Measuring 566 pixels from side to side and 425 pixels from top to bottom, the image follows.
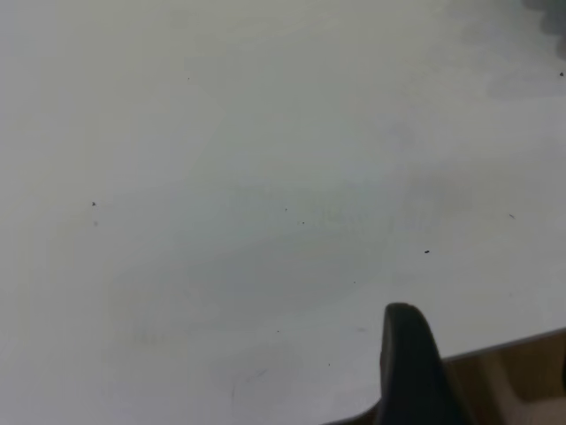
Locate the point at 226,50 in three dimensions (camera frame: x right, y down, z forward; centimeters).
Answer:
(-5.7, -15.3, 49.5)

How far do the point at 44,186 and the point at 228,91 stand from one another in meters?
0.17

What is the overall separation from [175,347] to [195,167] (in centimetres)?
14.3

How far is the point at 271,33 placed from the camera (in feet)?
1.65

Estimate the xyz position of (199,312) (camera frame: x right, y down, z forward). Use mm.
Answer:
(-64, 68, 386)

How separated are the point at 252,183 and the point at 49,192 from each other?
0.513 feet

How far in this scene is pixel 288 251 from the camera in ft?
1.33

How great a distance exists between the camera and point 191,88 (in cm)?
47.5

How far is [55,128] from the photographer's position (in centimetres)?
45.0

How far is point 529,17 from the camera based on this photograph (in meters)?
0.51

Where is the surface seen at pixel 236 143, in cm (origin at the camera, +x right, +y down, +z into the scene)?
(-4.3, -6.2, 44.9)

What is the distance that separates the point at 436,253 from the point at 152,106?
10.41 inches

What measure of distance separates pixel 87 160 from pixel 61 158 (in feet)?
0.07

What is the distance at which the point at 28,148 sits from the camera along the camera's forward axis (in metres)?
0.44

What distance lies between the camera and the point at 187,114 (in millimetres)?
462

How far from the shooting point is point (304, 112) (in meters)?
0.46

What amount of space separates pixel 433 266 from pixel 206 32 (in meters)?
0.29

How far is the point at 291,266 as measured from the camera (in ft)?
1.32
